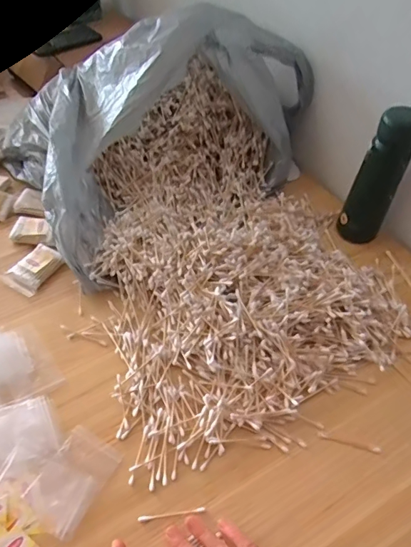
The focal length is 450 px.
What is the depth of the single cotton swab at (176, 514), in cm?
46.1
